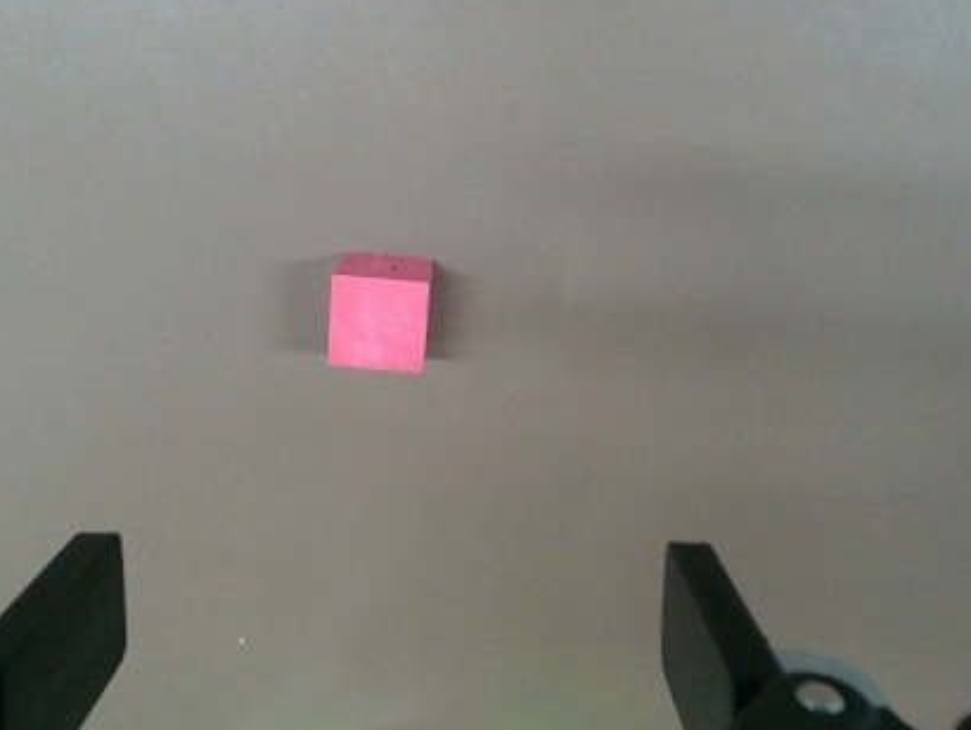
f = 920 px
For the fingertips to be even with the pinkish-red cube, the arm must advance 40.0 centimetres.
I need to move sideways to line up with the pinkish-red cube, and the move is 3.5 centimetres left.
